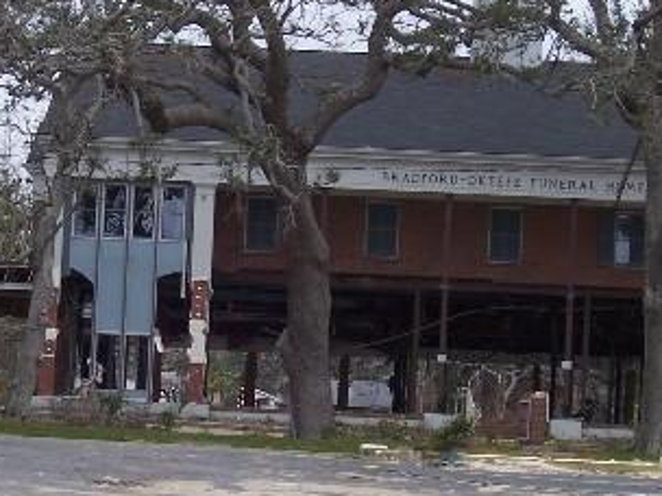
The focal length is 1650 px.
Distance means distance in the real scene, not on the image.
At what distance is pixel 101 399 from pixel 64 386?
15.4 m

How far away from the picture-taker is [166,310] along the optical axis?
46.2m

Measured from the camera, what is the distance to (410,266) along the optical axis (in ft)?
146

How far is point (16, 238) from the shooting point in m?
51.5

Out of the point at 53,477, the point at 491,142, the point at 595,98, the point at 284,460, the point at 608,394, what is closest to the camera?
the point at 53,477

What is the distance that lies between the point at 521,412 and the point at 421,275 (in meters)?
11.8

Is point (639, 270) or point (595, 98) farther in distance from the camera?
point (639, 270)

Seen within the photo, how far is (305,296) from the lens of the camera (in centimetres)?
2895

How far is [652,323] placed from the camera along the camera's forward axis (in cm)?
3090

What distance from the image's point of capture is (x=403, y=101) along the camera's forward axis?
45.5 meters

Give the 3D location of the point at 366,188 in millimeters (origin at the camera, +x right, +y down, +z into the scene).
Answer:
(907, -1523, 42387)

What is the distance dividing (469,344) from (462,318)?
305cm

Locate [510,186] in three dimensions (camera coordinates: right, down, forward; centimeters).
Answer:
(456, -157, 4263)

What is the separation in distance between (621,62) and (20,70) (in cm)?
928

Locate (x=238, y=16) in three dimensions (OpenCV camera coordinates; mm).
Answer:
(-1473, -3673, 26292)

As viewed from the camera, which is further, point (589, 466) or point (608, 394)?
point (608, 394)

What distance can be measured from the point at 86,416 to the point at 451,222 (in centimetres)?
1682

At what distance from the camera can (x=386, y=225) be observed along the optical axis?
44.7m

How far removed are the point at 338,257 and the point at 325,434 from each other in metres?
16.0

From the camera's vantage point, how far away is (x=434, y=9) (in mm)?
27108

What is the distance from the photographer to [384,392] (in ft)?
237

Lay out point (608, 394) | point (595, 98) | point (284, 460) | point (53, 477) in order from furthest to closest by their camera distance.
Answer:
point (608, 394) > point (595, 98) > point (284, 460) > point (53, 477)
